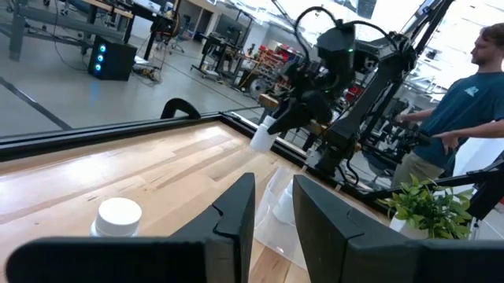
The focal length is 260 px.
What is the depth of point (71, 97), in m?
2.445
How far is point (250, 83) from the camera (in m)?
4.546
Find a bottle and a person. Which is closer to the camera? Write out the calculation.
Bottle: pixel (262, 137), depth ≈ 52.1 cm
Person: pixel (472, 93), depth ≈ 135.6 cm
Depths: 52.1 < 135.6
Answer: bottle
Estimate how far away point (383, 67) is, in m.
0.668
